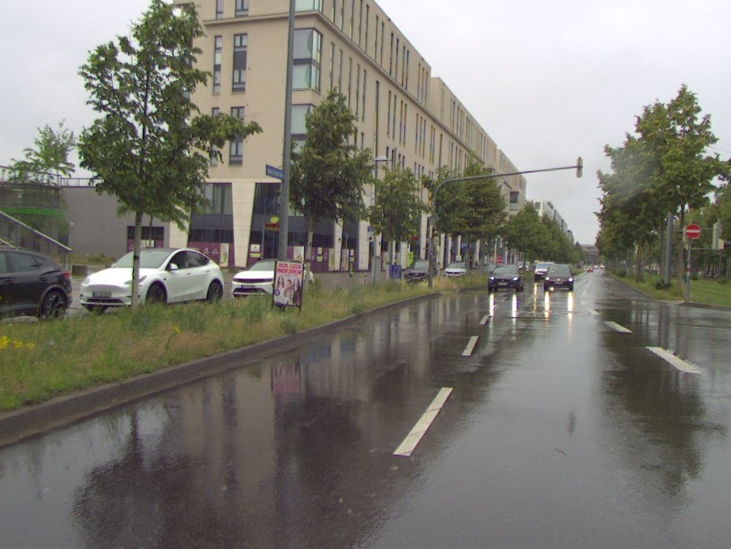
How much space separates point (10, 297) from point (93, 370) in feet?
16.6

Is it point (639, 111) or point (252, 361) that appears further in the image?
point (639, 111)

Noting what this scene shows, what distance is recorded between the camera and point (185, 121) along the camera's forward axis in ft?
45.1

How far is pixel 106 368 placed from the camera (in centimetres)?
724

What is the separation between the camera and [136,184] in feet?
40.9

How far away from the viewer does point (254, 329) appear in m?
11.2

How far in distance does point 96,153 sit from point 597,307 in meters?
17.1

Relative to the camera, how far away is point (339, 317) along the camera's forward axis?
15364 mm

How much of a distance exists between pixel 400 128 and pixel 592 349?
2682 inches

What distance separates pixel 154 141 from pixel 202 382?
6.11 meters

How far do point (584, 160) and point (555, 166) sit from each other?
4.13 feet

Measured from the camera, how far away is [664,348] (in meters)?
12.5

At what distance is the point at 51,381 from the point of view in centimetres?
640

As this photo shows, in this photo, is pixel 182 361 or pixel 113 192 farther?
pixel 113 192

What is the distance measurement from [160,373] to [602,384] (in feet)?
17.2

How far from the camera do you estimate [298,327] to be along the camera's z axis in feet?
40.8

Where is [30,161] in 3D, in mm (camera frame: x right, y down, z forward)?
(-24880, -8026, 50426)

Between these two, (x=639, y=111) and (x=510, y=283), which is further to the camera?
(x=639, y=111)

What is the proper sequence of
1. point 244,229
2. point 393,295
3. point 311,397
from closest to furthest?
point 311,397
point 393,295
point 244,229

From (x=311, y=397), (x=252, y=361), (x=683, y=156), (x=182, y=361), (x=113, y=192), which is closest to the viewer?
(x=182, y=361)

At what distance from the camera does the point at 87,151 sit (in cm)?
1194

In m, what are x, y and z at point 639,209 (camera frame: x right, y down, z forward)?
(17.43, -4.01, 46.46)

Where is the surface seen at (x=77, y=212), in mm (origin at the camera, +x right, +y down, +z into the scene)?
(-25814, -5346, 60994)
